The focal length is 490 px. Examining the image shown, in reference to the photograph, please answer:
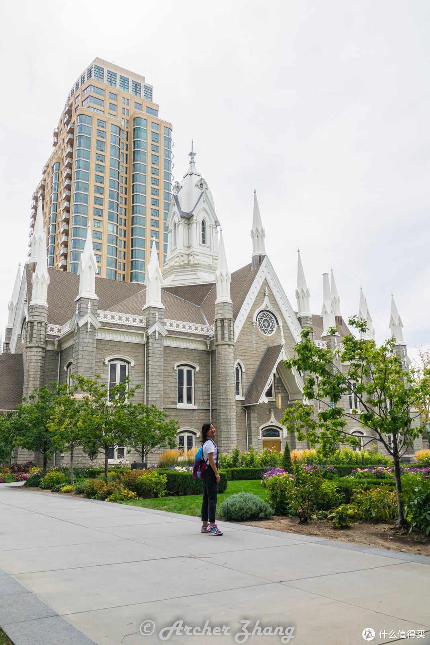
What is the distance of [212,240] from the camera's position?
42.8 meters

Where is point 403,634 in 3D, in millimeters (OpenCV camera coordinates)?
(1517, 2512, 3953)

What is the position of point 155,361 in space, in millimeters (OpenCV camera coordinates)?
(-3561, 2331, 29141)

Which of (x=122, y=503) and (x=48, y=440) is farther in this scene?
(x=48, y=440)

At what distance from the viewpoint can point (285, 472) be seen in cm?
1373

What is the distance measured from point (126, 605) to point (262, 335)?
30.2 meters

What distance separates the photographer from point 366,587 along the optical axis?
17.1 feet

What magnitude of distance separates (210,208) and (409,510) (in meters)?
37.1

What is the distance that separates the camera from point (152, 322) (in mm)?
29656

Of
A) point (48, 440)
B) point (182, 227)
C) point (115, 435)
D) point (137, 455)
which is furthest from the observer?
point (182, 227)

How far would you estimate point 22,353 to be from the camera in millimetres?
33656

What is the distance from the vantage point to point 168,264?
42031 millimetres

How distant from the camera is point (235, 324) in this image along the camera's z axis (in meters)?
32.9

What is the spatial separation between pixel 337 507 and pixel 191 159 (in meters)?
40.1

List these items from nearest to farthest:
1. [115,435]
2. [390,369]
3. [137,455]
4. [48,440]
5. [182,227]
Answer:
1. [390,369]
2. [115,435]
3. [48,440]
4. [137,455]
5. [182,227]

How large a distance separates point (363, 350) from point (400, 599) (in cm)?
632

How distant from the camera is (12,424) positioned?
22406mm

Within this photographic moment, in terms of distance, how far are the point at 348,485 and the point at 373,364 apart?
3517mm

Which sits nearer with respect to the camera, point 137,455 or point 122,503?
point 122,503

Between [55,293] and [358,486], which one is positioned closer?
[358,486]

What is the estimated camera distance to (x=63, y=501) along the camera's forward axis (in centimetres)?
1513

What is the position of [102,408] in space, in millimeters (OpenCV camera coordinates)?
(-4459, 3417, 19438)

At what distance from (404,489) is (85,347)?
68.1ft
